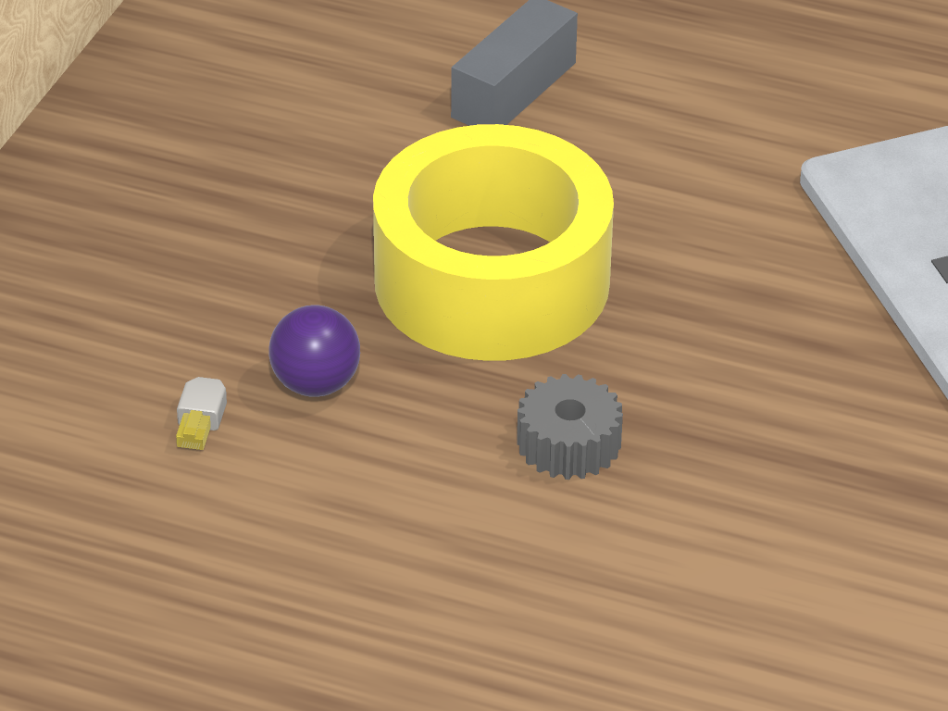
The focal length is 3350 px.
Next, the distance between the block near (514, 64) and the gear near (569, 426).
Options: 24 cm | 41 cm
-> 24 cm
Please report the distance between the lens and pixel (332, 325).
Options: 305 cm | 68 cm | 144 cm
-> 144 cm
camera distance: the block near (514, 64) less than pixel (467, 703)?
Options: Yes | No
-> No
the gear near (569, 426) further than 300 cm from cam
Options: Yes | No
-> No
